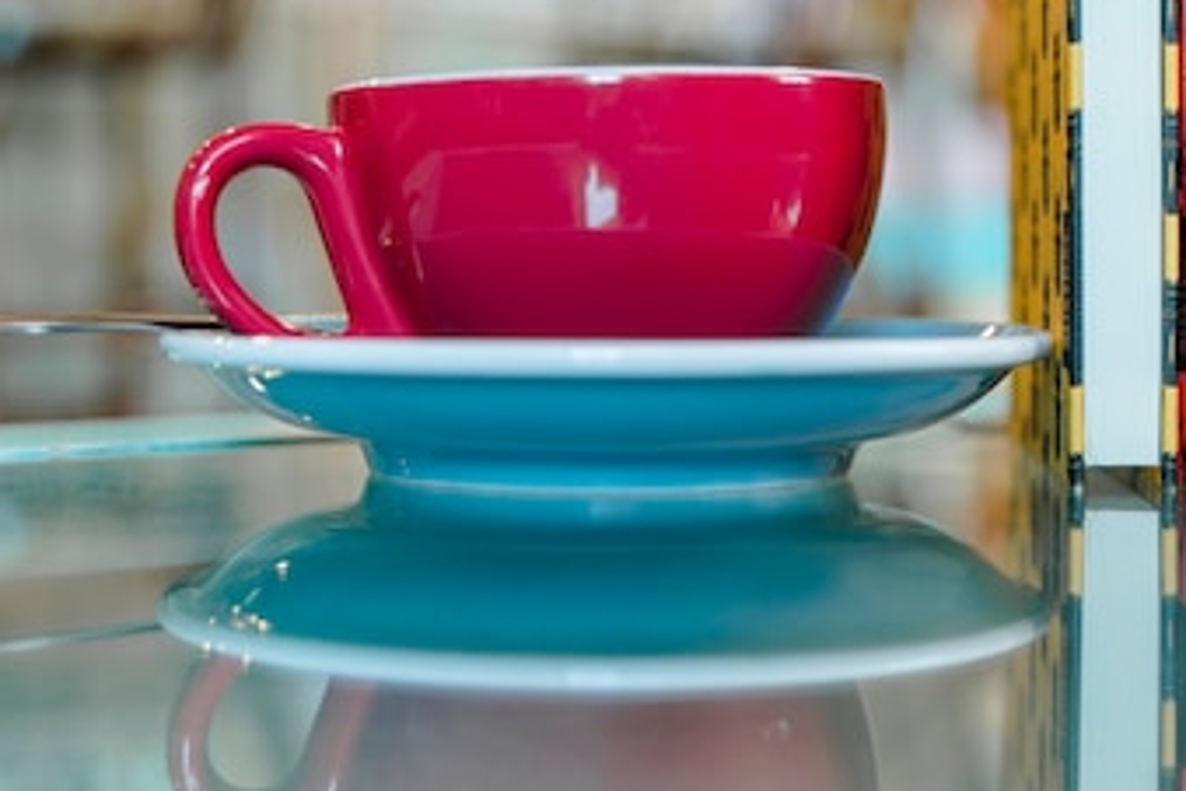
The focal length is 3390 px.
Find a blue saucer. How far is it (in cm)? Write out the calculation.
Pixel: (617, 400)
Opposite edges: (169, 358), (1044, 351)
Size in pixels = sqrt((1044 - 169)^2 + (358 - 351)^2) = 875 px
True size: about 14.7 cm
Distance from the camera = focal length * true size / size in pixels = 3390 * 14.7 / 875 = 57.0 cm
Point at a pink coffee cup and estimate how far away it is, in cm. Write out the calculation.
Pixel: (568, 201)
Opposite edges: (176, 215), (876, 187)
Size in pixels = sqrt((876 - 176)^2 + (215 - 187)^2) = 701 px
True size: about 12.9 cm
Distance from the camera = focal length * true size / size in pixels = 3390 * 12.9 / 701 = 62.4 cm
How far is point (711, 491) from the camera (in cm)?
61.0
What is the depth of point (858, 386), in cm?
56.9
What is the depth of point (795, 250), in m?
0.634
